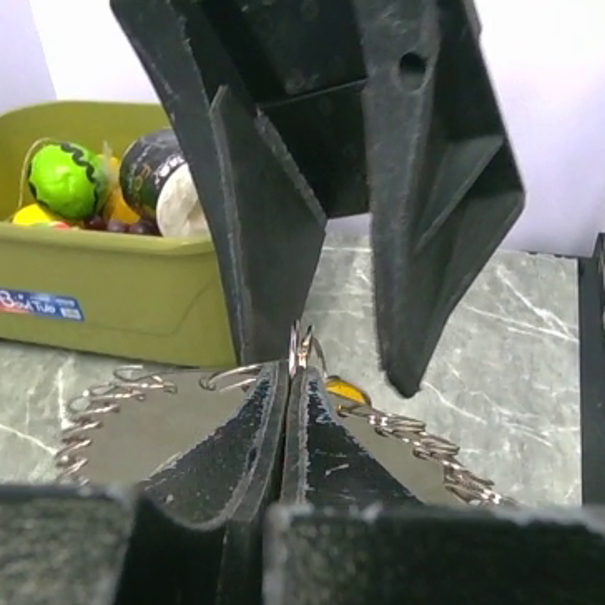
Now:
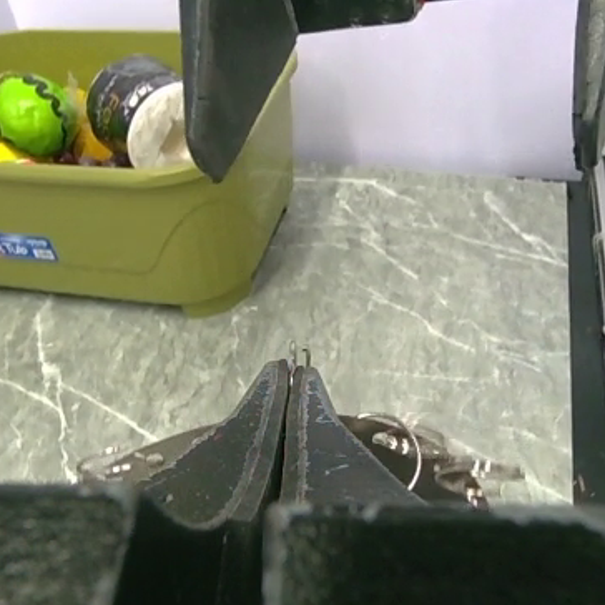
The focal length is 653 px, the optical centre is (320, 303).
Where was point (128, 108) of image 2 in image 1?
[159, 178]
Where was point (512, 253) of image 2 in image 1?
[524, 327]
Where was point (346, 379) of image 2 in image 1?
hidden
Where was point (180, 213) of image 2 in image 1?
[204, 280]
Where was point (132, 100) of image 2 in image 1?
[163, 170]
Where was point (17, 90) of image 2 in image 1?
[54, 157]
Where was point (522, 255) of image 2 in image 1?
[534, 329]
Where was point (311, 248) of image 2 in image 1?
[328, 315]
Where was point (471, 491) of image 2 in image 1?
hidden
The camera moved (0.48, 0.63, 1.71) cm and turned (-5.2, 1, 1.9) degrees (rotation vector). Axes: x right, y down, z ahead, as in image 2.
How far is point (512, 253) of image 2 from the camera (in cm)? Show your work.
In image 1: (524, 327)
Lens distortion: small
With the camera's turn undone = (524, 327) rotated by (5.2, -1, -1.9) degrees = (511, 261)
Disparity in y = 261 - 253 = 8 px, too small to triangulate
Estimated depth ≈ 63.8 cm
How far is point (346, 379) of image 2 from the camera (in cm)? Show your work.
In image 1: hidden, so can't triangulate
Estimated depth ≈ 53.3 cm
